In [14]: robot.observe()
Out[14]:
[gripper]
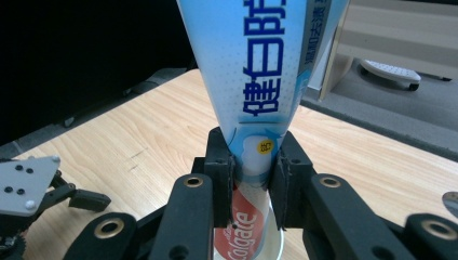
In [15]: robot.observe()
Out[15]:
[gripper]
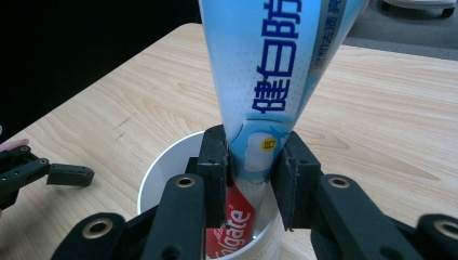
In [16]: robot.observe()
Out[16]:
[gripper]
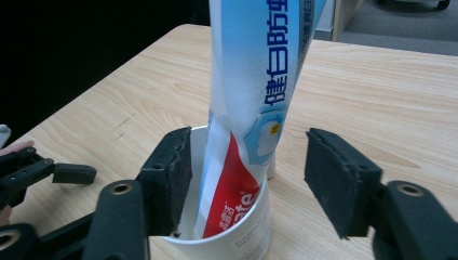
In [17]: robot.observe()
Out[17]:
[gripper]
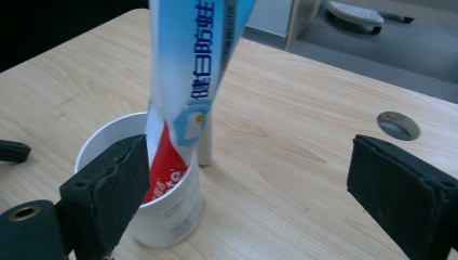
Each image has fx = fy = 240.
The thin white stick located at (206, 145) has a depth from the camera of 9.0in.
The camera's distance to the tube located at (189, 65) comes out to 4.2in.
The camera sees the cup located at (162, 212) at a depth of 5.6in.
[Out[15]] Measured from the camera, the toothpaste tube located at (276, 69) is 2.4in away.
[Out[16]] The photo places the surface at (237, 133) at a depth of 3.9in.
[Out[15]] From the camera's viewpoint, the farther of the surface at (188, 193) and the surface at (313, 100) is the surface at (313, 100).
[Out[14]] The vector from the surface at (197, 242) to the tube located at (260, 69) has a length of 1.7in.
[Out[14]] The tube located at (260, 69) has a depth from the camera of 2.3in.
